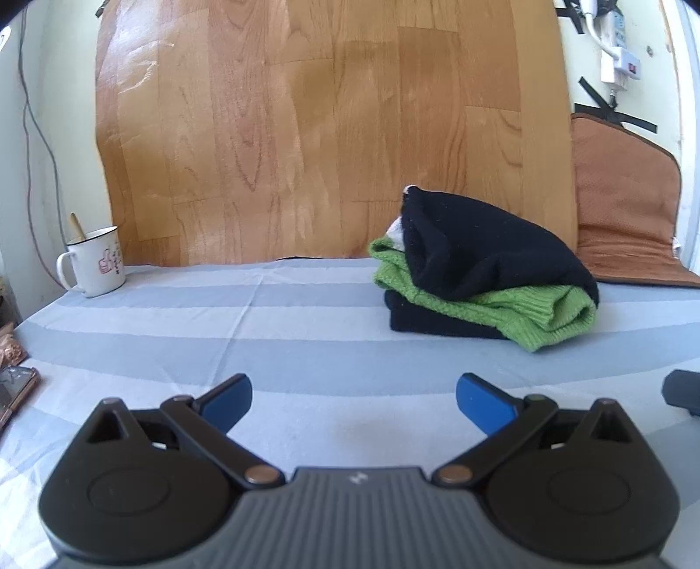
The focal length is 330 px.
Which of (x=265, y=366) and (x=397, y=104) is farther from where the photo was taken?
(x=397, y=104)

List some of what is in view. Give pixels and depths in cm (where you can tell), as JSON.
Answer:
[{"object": "wood-pattern sheet", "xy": [328, 131], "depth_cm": 40.1}, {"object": "green knit", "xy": [516, 311], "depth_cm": 23.3}, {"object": "white enamel mug", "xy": [94, 263], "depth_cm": 34.6}, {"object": "phone", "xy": [13, 394]}]

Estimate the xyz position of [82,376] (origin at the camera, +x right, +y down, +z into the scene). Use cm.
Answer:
(-24.3, 6.6, 20.5)

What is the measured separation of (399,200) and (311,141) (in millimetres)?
149

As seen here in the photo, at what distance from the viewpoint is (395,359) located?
23.1 centimetres

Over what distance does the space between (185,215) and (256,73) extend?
0.242m

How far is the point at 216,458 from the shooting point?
6.4 cm

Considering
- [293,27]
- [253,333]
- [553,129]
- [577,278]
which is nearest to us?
[577,278]

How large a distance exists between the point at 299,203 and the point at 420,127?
20.2cm

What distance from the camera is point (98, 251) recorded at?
34.7cm

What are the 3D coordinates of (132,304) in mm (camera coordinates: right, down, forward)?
(-277, 3, 333)

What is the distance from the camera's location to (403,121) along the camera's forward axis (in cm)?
39.5

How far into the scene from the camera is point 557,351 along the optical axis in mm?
222

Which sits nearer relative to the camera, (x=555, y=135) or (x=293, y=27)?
(x=293, y=27)

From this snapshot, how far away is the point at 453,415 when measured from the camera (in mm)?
178

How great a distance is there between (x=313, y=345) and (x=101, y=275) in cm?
35.6

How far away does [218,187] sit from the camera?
0.432m

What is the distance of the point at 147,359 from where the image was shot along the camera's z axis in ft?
0.763
